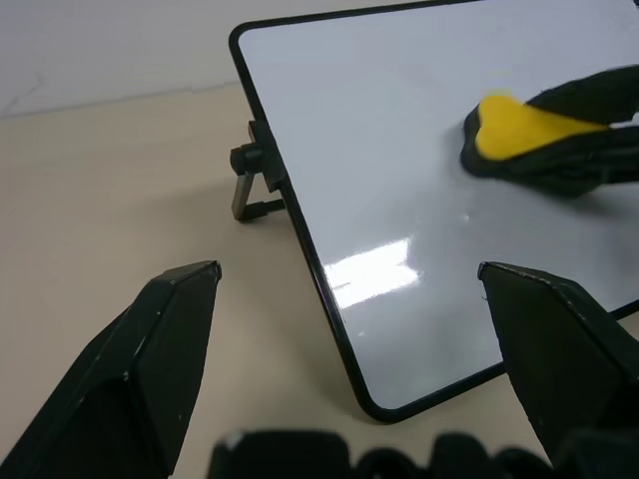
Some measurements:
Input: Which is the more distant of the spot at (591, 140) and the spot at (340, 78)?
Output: The spot at (340, 78).
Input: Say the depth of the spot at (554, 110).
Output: 183mm.
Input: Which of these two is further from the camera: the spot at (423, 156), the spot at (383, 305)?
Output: The spot at (423, 156).
